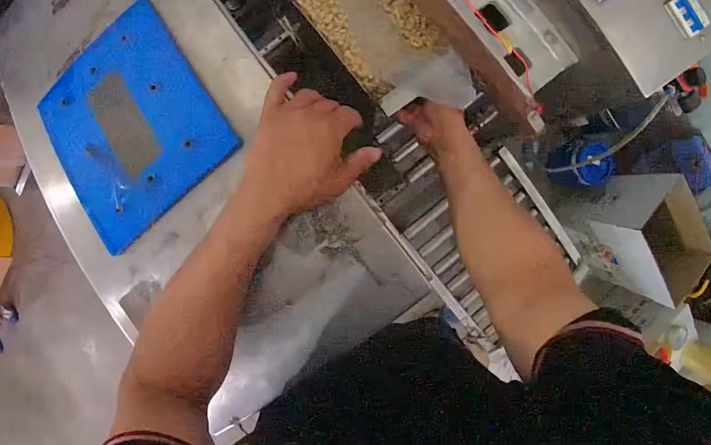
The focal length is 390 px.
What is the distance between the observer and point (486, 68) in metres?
0.529

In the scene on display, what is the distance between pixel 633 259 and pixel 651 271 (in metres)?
0.081

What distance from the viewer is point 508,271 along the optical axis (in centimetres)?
38.1

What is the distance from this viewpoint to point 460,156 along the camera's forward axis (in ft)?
1.649

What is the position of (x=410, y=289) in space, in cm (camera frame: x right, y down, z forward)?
(6.0, 7.5, 42.3)

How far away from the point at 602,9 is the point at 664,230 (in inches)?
33.77

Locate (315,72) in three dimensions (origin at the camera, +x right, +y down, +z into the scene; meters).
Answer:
(-0.126, -0.451, 1.114)

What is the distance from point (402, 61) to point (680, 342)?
1414 mm

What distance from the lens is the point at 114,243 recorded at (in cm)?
40.5

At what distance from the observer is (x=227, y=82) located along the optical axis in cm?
40.0

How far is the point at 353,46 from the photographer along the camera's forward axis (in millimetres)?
634

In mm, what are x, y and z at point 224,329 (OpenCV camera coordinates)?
(-121, 101, 336)

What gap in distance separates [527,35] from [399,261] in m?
0.415

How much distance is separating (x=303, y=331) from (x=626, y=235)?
1046 mm

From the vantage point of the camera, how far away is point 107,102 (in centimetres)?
38.9

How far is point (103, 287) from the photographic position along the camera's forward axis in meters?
0.427

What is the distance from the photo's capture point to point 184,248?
16.70 inches

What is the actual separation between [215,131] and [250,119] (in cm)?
4.1
